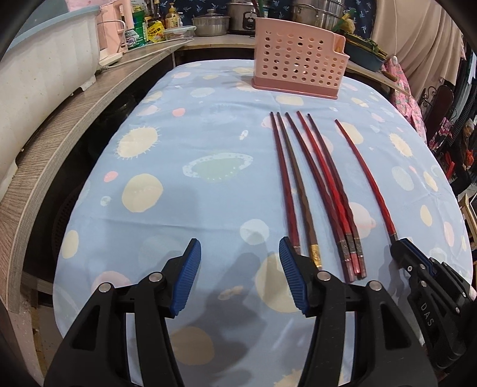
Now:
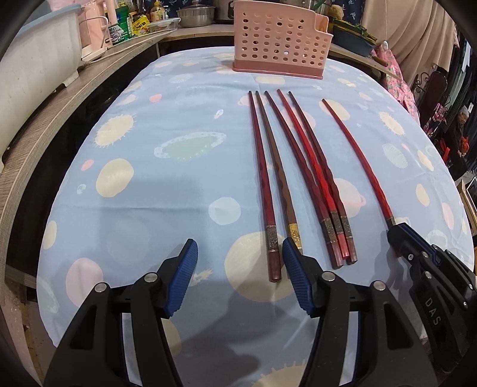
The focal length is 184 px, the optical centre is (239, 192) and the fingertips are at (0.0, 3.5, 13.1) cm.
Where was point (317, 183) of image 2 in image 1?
[334, 206]
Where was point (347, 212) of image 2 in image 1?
[359, 234]
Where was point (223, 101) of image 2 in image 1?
[247, 121]
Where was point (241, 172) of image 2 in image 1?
[268, 196]
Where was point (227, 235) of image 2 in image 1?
[257, 254]
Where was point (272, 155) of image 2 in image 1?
[295, 180]
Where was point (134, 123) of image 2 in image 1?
[159, 137]
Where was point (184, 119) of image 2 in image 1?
[211, 138]
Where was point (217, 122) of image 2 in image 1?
[243, 144]
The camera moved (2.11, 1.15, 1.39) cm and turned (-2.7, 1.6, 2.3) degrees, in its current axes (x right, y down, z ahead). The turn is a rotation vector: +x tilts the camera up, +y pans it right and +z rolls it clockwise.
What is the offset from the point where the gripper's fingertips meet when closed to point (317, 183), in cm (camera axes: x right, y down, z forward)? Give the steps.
Same point in image 1: (334, 206)
Lens distortion: too large to triangulate
Depth ~ 15.6 cm
Right of the camera ~ 7.1 cm
Down from the camera ~ -0.9 cm
Offset = (right, down, depth) - fingertips = (7.1, -0.9, 15.6) - (0.0, 3.5, 13.1) = (7.1, -4.4, 2.5) cm
If I closed now, would that point be between the fingertips? no
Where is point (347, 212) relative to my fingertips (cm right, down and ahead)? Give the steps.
Same point in image 1: (359, 234)
Lens distortion: too large to triangulate
Depth ~ 14.1 cm
Right of the camera ~ 9.5 cm
Down from the camera ~ 1.7 cm
Offset = (right, down, depth) - fingertips = (9.5, 1.7, 14.1) - (0.0, 3.5, 13.1) = (9.5, -1.8, 1.0) cm
If I closed now, would that point be between the fingertips? no
